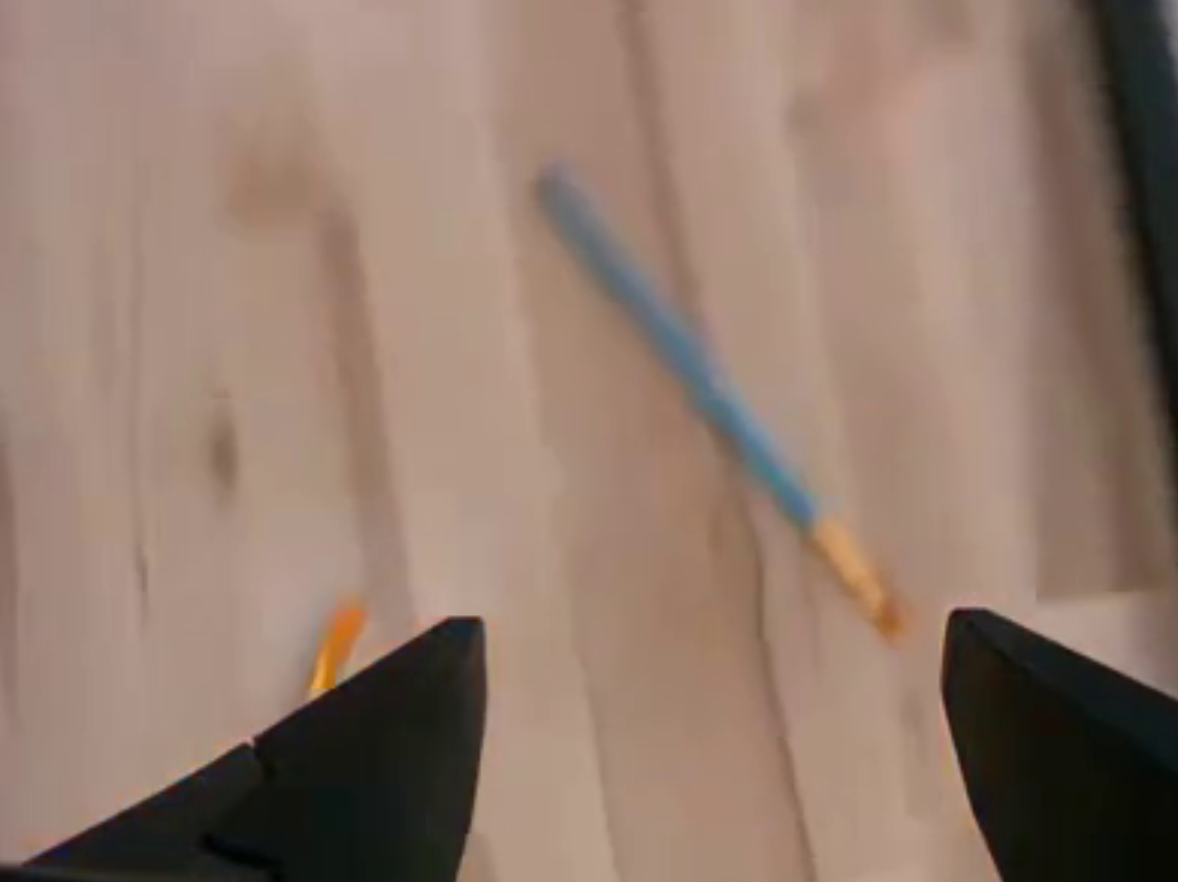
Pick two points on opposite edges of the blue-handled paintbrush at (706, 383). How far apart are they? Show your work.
Physical size ≈ 17.1 cm
Endpoints: (542, 176), (899, 625)
Size in pixels = √((899 − 542)² + (625 − 176)²) = 574 px
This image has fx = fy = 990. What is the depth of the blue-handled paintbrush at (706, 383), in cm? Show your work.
Depth = focal length × physical size ÷ size in pixels = 990 × 17.1 ÷ 574 = 29.5 cm
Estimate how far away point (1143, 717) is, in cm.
7.8
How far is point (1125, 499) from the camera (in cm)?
29.7
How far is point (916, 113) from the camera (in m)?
0.302
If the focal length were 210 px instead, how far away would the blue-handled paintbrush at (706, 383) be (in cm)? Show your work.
Depth = focal length × physical size ÷ size in pixels = 210 × 17.1 ÷ 574 = 6.3 cm
